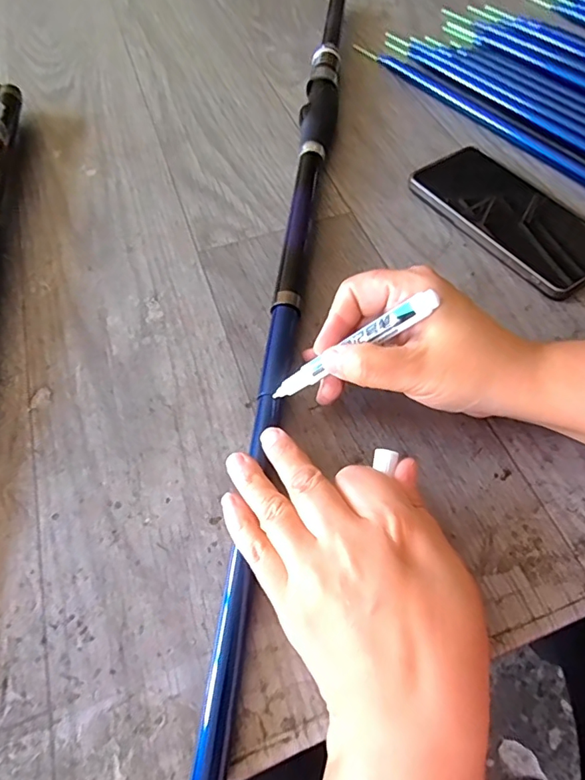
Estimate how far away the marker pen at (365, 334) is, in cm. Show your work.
Edge pixels: (272, 395), (438, 294)
Physical size across the line of sight ≈ 10.2 cm
Size in pixels = sqrt((438 - 272)^2 + (395 - 294)^2) = 194 px
Focal length ≈ 500 px
Depth = focal length * physical size / size in pixels = 500 * 10.2 / 194 = 26.3 cm
